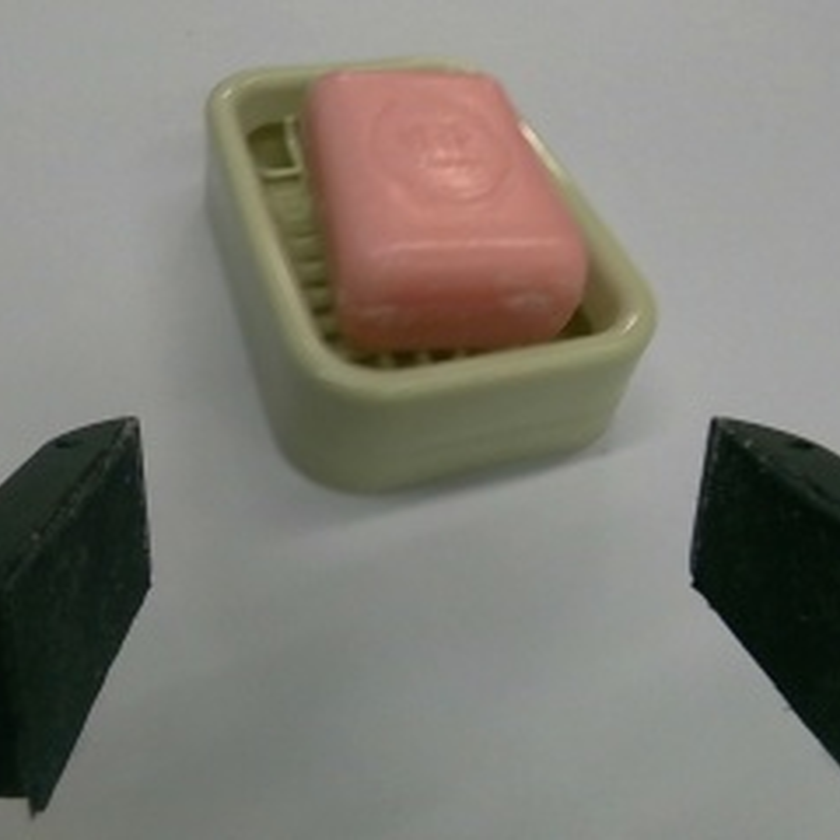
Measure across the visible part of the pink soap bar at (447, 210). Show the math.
True size ~ 5.5 cm
Opposite edges: (320, 210), (568, 210)
Size in the image = 568 - 320 = 248 px
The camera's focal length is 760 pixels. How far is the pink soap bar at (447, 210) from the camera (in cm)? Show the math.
Distance from the camera = focal length * true size / size in the image = 760 * 5.5 / 248 = 16.9 cm
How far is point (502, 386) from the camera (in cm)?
15.4
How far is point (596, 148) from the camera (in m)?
0.259
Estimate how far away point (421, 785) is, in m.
0.135
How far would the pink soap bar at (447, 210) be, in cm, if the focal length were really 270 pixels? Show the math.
Distance from the camera = focal length * true size / size in the image = 270 * 5.5 / 248 = 6.0 cm
